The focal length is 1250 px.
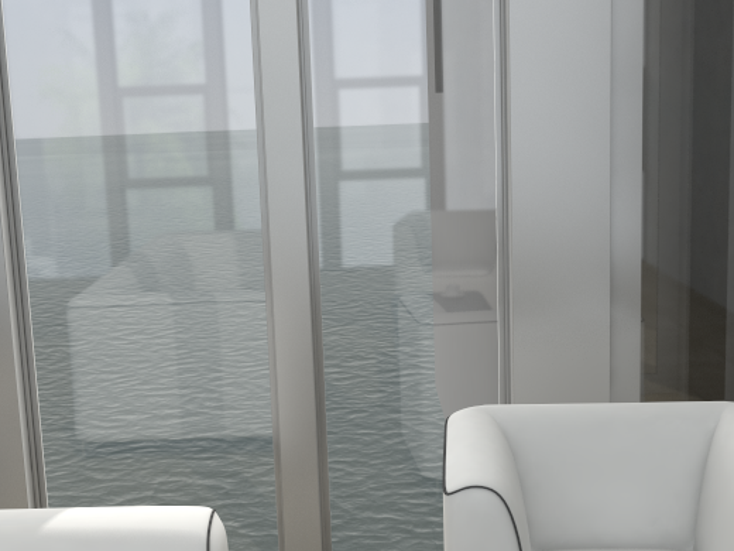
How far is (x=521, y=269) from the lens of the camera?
380cm

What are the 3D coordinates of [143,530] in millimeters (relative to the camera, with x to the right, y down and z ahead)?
(-445, 506, 2458)

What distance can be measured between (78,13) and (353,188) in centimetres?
97

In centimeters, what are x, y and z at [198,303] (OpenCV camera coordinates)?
(-53, 9, 392)

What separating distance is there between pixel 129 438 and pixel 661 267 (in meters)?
1.75

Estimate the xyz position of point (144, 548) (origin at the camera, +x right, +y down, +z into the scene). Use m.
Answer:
(-0.44, 0.54, 2.43)

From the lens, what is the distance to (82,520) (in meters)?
2.49

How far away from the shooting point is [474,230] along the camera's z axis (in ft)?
12.8

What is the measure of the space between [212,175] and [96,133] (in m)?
0.37

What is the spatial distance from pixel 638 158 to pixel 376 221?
812 millimetres

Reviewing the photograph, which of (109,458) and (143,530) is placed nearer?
(143,530)

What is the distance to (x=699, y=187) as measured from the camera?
380 cm

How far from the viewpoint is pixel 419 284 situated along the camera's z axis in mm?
3920

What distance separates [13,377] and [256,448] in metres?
0.79

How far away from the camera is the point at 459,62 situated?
12.5 feet

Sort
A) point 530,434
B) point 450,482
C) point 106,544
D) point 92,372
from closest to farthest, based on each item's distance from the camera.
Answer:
point 106,544, point 450,482, point 530,434, point 92,372

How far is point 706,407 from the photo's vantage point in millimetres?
3193

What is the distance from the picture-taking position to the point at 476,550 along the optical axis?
2.65m

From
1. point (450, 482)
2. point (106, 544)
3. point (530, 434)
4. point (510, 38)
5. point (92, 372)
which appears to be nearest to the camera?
point (106, 544)

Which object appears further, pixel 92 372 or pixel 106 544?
pixel 92 372

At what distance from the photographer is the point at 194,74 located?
382 cm

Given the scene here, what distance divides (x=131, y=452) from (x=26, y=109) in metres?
1.12

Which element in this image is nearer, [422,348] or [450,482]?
[450,482]
